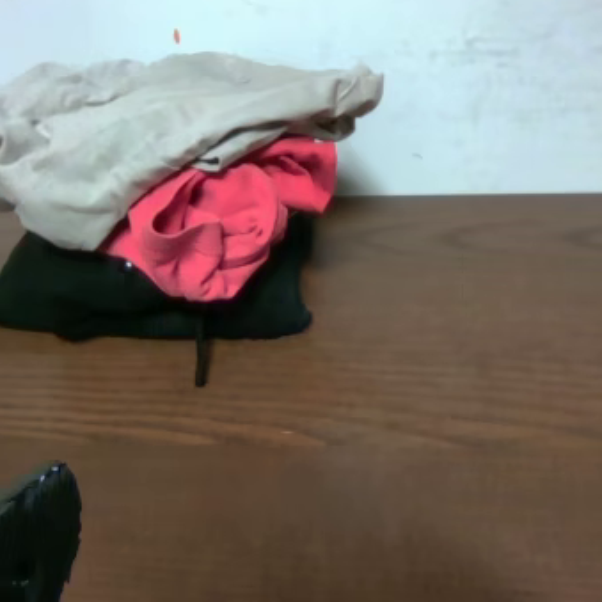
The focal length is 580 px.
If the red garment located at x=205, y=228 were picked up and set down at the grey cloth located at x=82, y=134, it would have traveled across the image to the left.
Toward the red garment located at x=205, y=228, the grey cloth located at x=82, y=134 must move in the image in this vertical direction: down.
